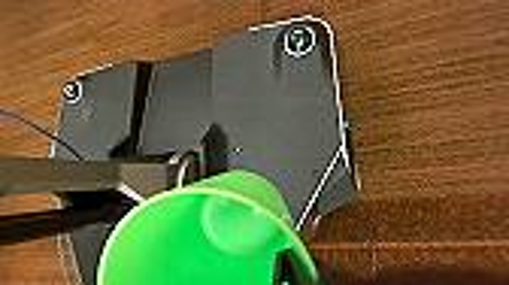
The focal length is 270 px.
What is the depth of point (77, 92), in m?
0.644
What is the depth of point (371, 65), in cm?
56.5
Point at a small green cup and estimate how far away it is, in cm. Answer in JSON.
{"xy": [204, 234], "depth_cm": 17.8}
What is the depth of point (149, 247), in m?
0.146
